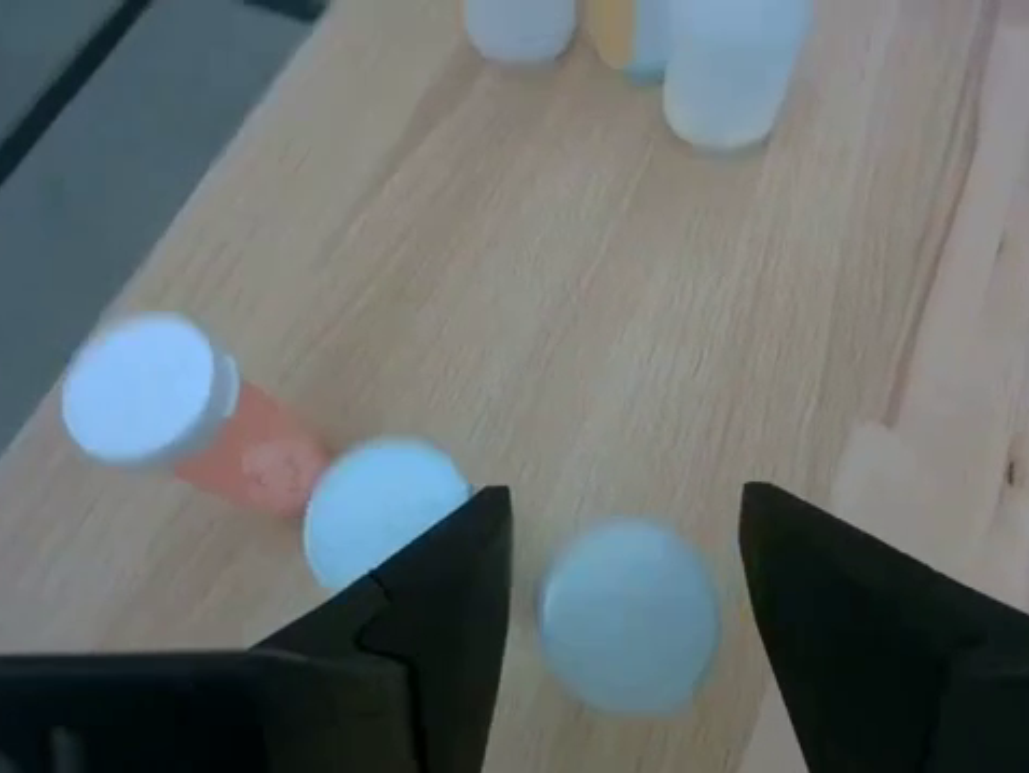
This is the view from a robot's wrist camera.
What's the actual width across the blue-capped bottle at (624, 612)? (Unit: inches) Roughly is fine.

Just about 1 inch.

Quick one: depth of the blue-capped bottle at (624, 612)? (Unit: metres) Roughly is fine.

I'd say 0.10 metres.

